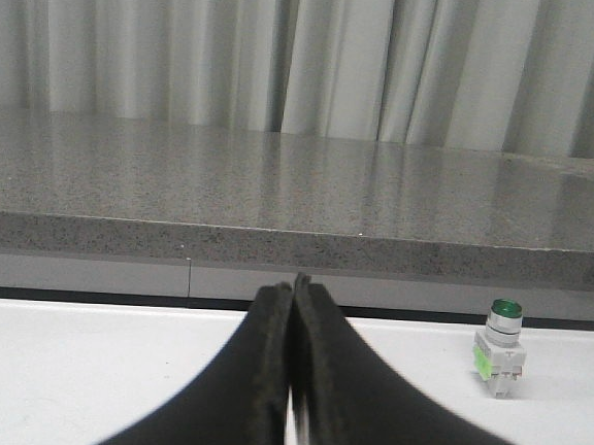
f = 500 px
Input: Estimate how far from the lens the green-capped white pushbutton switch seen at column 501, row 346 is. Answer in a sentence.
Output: It's 17 in away.
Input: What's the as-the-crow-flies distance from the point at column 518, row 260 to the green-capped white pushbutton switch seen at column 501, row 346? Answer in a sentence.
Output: I get 5 in.
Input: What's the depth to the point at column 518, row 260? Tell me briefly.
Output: Looks like 21 in.
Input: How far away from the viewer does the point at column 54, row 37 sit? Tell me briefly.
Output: About 40 in from the camera.
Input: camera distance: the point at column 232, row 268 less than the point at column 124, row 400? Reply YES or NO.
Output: NO
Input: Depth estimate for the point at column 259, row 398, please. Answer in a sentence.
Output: I'd say 3 in.
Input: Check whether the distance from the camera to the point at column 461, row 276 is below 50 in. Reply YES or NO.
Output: YES
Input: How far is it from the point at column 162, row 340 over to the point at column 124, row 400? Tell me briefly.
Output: Just about 3 in.
